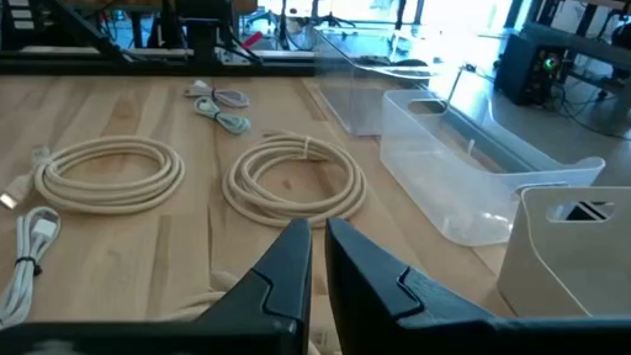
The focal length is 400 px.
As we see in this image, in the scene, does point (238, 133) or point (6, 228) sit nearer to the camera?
point (6, 228)

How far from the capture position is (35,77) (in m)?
0.63

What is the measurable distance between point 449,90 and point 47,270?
0.48 meters

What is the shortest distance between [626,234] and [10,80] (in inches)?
31.59

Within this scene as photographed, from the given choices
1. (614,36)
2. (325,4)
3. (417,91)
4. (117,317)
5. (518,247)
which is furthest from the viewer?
(325,4)

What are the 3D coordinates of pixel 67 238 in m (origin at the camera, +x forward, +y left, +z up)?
(0.318, 0.207, -0.051)

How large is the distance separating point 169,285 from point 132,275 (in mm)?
30

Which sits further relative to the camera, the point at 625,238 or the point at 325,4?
the point at 325,4

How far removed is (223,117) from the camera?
52.9 centimetres

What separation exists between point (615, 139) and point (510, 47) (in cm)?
111.3

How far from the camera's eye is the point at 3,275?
0.28 meters

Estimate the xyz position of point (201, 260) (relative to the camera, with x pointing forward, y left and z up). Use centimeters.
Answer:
(31.7, 9.2, -6.7)

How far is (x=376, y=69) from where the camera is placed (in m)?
0.50

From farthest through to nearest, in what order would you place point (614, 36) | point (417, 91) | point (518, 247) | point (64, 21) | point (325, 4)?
point (325, 4), point (614, 36), point (64, 21), point (417, 91), point (518, 247)

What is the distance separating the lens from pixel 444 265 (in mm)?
347

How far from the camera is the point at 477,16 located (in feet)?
14.56

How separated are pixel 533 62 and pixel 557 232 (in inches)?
134.92

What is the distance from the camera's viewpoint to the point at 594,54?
3063 millimetres

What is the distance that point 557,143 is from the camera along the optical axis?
8.959 ft

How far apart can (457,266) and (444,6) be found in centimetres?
472.8

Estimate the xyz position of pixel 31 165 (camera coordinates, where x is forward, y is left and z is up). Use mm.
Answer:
(402, 303, 12)

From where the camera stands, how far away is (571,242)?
1.071 feet

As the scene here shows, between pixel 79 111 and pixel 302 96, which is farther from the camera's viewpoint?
pixel 302 96
